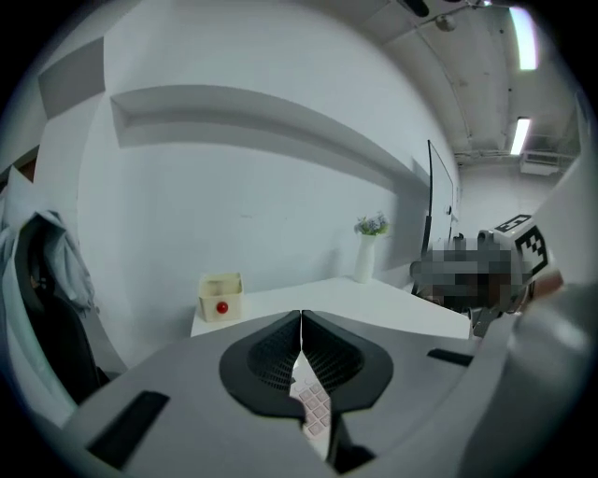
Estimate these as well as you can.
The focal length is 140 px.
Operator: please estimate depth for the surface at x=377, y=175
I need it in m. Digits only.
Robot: 0.950
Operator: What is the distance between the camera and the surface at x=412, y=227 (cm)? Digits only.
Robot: 135.0
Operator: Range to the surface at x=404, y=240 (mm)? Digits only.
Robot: 1275
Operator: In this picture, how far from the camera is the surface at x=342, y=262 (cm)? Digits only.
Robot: 88.0
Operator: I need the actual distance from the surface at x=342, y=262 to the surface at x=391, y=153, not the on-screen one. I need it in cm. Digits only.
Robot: 80.3
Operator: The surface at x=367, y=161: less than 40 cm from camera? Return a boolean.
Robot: False
